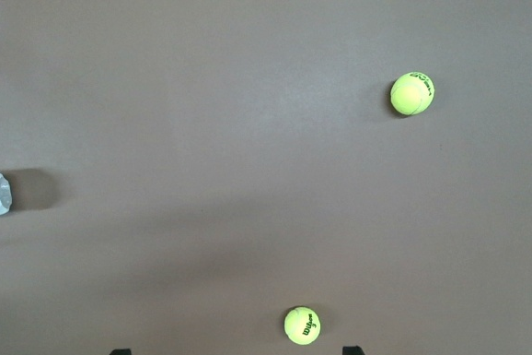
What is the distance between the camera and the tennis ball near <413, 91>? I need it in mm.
565 mm from the camera.
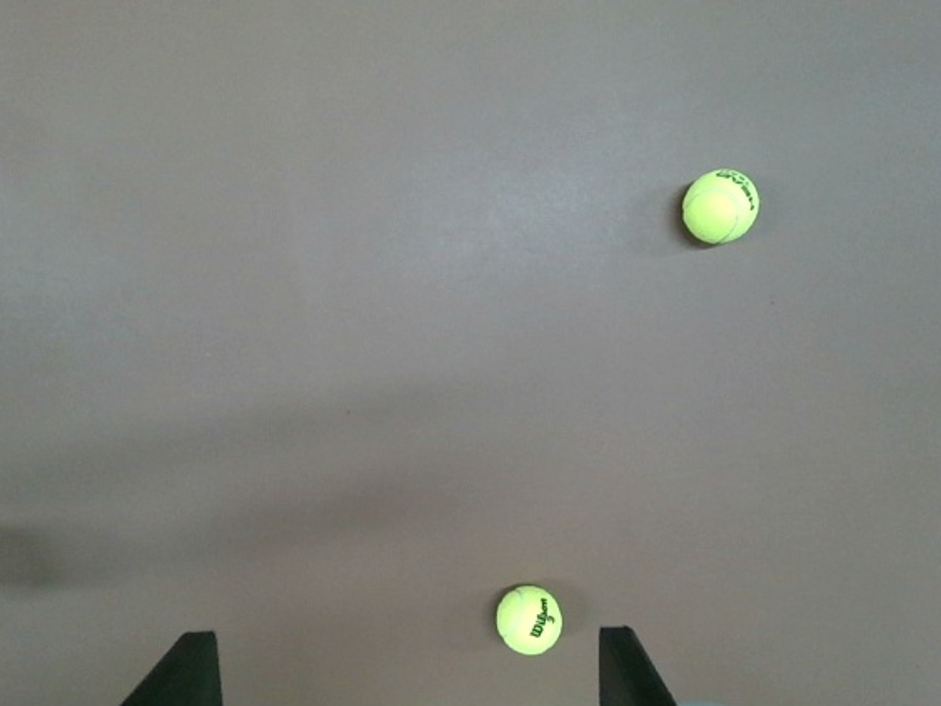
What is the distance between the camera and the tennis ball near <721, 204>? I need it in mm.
586 mm from the camera.
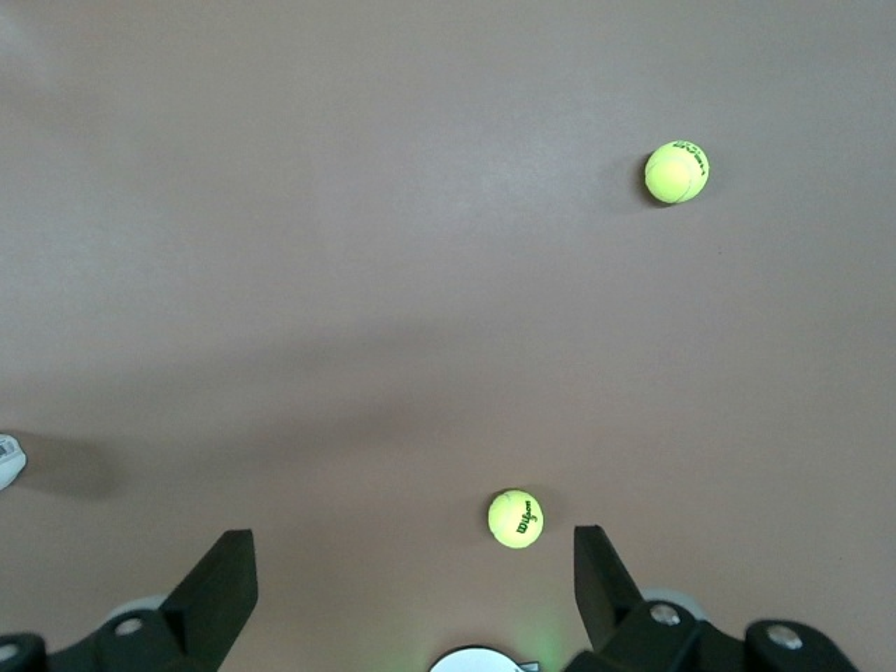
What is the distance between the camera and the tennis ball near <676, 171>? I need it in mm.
586 mm from the camera.
